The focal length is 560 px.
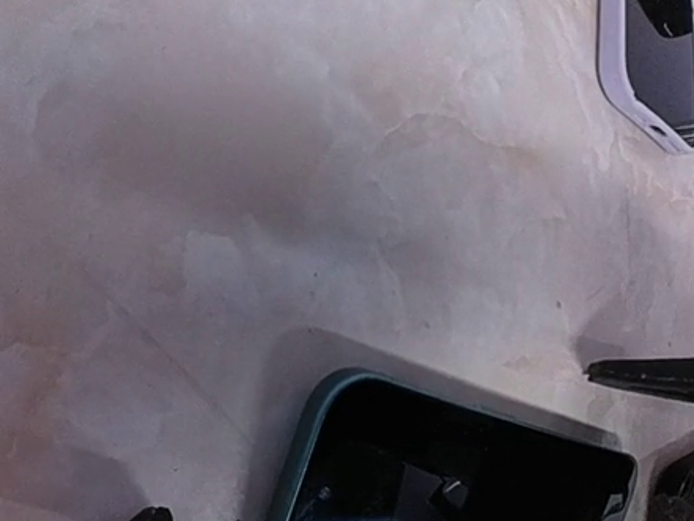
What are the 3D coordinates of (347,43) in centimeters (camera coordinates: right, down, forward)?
(-0.1, -5.3, 12.9)

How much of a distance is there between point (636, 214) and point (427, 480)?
141 mm

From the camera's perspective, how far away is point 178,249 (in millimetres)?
107

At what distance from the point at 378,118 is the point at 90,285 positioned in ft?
0.254

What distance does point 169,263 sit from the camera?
0.106 m

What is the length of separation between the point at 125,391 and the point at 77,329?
0.049ft

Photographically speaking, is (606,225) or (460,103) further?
(606,225)

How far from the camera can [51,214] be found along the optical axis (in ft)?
0.307

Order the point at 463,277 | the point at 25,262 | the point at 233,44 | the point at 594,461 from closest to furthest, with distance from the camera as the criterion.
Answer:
the point at 25,262
the point at 233,44
the point at 463,277
the point at 594,461

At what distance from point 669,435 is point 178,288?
0.225 meters

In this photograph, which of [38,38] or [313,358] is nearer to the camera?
[38,38]

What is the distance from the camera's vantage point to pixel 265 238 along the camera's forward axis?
117 millimetres

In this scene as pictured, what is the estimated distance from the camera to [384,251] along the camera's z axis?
5.26 inches

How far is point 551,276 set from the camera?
0.168 meters

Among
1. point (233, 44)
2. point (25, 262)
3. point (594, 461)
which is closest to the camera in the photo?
point (25, 262)

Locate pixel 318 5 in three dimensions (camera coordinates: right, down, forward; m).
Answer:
(-0.008, -0.061, 0.125)

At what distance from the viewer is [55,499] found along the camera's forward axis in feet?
0.297

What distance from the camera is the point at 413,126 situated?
0.139m

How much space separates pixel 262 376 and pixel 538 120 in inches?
4.65

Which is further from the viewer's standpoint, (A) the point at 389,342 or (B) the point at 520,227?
(B) the point at 520,227

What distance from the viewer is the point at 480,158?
15.2 cm

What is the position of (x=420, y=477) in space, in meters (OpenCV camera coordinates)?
(0.017, 0.053, 0.128)

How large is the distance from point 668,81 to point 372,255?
0.166 m
